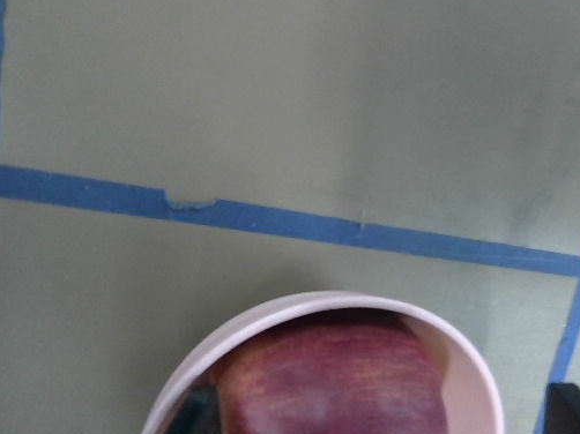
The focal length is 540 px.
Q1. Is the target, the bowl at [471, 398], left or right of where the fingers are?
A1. Right

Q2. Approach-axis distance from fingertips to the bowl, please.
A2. 1.4in

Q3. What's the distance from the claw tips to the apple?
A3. 0.7in

